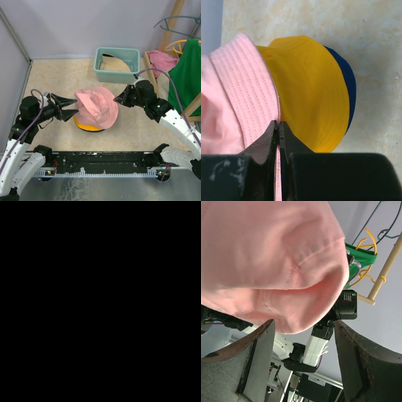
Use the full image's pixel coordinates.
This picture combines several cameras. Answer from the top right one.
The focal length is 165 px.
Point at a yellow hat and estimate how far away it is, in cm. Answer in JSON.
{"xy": [313, 100], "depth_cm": 20.5}
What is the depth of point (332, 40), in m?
0.34
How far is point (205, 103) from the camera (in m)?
0.19
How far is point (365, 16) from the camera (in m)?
0.30
